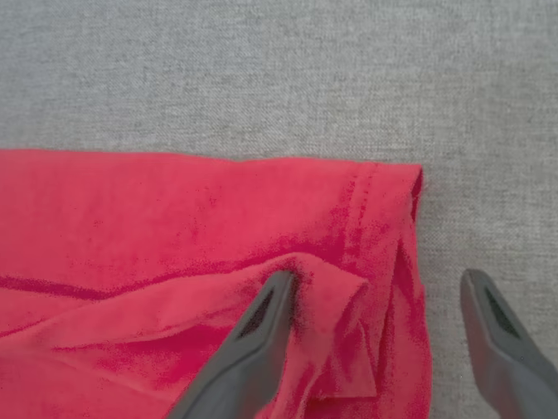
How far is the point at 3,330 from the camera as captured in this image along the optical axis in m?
0.15

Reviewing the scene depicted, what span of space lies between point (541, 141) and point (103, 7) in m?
0.18

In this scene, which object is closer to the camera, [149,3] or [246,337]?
[246,337]

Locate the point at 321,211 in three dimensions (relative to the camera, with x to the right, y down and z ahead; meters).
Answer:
(0.013, 0.001, 0.122)

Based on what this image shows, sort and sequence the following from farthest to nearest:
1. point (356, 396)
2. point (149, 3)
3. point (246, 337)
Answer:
point (149, 3), point (356, 396), point (246, 337)

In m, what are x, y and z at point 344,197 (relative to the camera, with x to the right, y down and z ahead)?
(0.019, -0.003, 0.120)

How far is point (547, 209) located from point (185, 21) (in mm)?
152

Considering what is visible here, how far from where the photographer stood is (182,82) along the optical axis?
6.53 inches

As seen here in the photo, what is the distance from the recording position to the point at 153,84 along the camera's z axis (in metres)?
0.17

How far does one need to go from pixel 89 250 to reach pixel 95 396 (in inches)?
1.82

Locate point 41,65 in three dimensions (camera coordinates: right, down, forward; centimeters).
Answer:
(-9.7, -6.0, 19.1)

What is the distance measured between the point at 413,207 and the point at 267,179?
0.153 feet

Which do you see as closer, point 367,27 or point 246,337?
point 246,337

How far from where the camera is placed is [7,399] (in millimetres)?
152

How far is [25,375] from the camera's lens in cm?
15.2

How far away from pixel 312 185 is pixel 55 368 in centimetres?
10.4

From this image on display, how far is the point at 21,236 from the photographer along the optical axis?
158 millimetres

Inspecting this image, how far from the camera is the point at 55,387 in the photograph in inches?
5.81

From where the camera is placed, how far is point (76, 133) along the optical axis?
0.18m

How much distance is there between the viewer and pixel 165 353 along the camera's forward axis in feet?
0.44

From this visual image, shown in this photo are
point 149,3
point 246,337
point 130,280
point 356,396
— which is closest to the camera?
point 246,337

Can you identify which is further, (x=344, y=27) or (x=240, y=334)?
(x=344, y=27)

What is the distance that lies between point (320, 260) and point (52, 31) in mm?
160
